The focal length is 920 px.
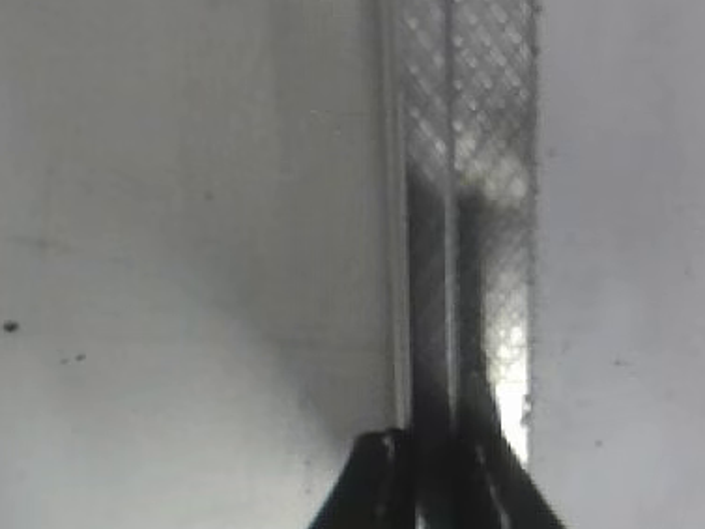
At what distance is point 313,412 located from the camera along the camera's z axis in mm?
125

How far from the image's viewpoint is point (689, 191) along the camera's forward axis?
0.386 ft

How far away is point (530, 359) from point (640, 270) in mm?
19

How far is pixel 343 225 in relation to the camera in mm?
117

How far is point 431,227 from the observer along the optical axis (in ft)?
0.374

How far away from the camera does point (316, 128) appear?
11.3 cm

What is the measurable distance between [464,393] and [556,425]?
1.6 centimetres

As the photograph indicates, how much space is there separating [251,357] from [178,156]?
0.028 metres

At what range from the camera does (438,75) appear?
109 mm

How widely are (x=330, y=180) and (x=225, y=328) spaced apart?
0.024 m

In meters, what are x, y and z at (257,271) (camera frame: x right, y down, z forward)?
(-0.012, 0.001, 0.118)

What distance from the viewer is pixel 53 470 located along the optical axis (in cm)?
12.5

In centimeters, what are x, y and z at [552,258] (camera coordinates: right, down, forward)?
(2.6, -0.1, 11.8)

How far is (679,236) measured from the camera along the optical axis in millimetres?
120

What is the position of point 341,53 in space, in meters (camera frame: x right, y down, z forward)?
(-0.001, -0.025, 0.110)

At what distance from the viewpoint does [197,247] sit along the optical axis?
117mm

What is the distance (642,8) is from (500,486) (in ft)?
0.194
